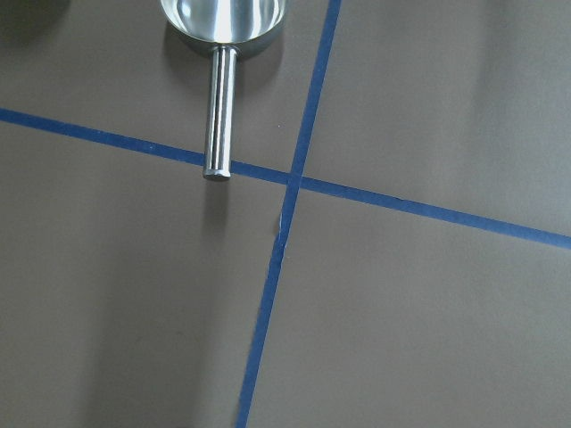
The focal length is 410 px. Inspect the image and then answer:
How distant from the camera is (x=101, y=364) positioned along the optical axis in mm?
320

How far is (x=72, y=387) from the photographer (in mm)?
318

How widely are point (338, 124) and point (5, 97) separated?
0.27 metres

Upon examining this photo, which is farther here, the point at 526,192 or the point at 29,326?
the point at 526,192

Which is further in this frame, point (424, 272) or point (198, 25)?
point (424, 272)

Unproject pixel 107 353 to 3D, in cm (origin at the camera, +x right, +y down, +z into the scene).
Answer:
(-13.9, 11.0, 32.1)

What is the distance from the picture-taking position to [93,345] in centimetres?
32.1

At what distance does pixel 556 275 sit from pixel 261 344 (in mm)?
251

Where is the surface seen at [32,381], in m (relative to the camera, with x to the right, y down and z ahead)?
(-0.196, 0.130, 0.317)

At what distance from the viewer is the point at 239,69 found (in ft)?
1.11

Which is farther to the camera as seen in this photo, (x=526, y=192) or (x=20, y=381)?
(x=526, y=192)

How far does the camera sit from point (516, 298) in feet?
1.12

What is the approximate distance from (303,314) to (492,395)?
0.17m

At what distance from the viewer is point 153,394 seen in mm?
321

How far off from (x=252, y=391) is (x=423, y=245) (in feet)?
0.59

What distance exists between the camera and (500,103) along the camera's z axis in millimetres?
349

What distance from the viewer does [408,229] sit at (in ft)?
1.11

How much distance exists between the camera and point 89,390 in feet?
1.05

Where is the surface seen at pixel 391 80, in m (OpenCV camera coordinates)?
(0.087, -0.110, 0.345)

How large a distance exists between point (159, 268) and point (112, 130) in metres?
0.12

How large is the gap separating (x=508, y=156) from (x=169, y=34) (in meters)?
0.30
